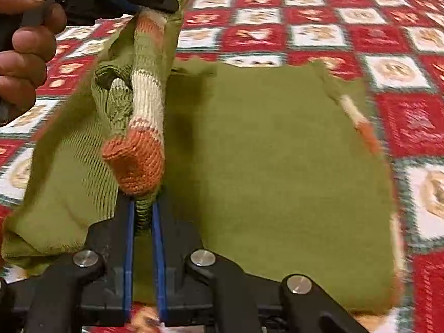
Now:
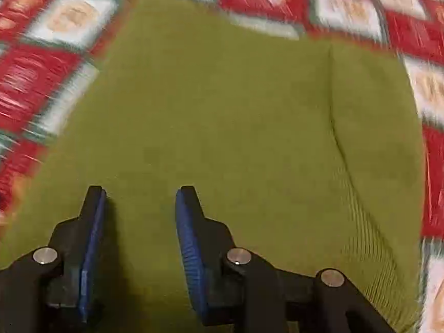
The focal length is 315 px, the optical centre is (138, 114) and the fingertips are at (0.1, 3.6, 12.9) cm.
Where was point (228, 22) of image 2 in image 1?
[226, 62]
